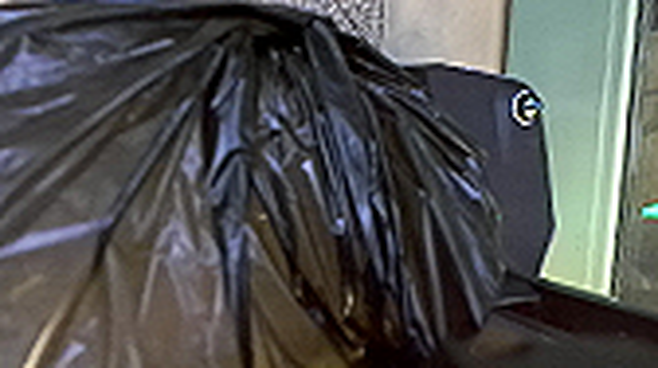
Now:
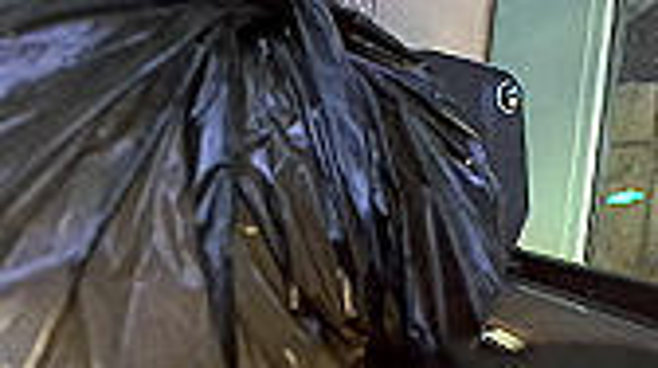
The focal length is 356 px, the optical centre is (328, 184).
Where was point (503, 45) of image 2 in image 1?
[520, 55]
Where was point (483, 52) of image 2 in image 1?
[498, 64]
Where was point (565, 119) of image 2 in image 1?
[590, 130]
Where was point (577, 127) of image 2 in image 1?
[603, 138]
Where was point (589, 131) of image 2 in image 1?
[616, 142]
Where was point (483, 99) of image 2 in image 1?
[498, 111]
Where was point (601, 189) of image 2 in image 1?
[632, 205]
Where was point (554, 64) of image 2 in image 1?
[575, 73]
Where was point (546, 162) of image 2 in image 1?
[570, 176]
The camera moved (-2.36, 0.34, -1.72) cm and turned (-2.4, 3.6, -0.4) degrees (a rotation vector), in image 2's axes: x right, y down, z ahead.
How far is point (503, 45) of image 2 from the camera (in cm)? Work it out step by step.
Match in image 1: (520, 55)
Lens distortion: small
Corrected for the turn = (520, 55) rotated by (2.4, -3.6, 0.4) degrees = (496, 43)
Disparity in x = 496 − 503 = -7 px, too small to triangulate
Depth ≈ 87.2 cm
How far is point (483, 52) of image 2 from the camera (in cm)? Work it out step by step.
Match in image 1: (498, 64)
Lens distortion: small
Corrected for the turn = (498, 64) rotated by (2.4, -3.6, 0.4) degrees = (474, 52)
Disparity in x = 474 − 483 = -9 px, too small to triangulate
Depth ≈ 94.1 cm
